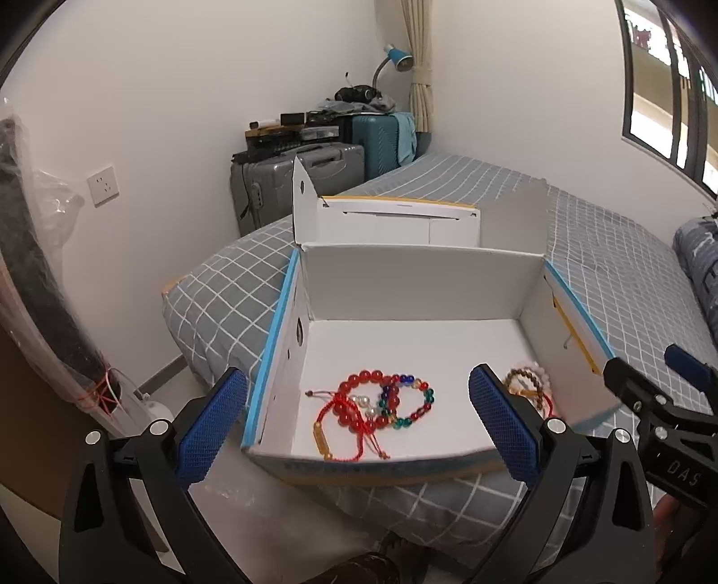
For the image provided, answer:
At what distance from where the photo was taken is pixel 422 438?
0.260 meters

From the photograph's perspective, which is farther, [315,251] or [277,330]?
[315,251]

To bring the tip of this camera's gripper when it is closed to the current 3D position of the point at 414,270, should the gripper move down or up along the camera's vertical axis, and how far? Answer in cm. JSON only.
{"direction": "up", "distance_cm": 6.5}

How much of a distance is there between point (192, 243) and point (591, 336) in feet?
3.456

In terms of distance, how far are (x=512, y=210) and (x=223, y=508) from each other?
3.449 feet

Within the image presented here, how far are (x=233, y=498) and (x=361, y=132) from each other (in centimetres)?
136.1

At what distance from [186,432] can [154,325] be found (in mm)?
1004

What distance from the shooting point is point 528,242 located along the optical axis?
368mm

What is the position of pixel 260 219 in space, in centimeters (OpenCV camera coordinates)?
(-30.7, -24.2, 82.0)

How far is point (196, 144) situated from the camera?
2.227ft

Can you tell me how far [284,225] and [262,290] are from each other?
253 millimetres

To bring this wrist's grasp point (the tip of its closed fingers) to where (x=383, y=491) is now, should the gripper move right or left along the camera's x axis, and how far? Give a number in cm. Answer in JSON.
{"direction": "right", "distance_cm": 2.8}

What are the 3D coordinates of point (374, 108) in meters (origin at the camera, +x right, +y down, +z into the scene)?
(0.072, -0.800, 0.993)

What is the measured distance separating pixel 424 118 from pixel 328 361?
124.2 cm

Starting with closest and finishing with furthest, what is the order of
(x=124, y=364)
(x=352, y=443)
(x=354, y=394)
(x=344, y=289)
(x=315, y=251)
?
(x=352, y=443), (x=354, y=394), (x=315, y=251), (x=344, y=289), (x=124, y=364)

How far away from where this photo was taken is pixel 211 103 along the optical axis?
0.642 meters

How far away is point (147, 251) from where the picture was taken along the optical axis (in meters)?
0.696

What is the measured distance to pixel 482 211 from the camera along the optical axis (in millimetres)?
542

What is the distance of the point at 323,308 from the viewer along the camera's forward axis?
1.239 ft

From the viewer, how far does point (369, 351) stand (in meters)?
0.351

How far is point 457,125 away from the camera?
3.710ft

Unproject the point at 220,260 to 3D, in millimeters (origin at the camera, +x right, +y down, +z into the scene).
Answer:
(-278, -70, 508)

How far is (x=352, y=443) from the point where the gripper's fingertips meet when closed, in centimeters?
17.4

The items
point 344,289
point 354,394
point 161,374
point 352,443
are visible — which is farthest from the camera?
point 161,374

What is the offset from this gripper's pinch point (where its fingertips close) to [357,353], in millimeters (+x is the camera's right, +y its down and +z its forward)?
(1, 40, 219)

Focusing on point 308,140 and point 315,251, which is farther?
point 308,140

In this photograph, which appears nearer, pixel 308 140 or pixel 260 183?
pixel 260 183
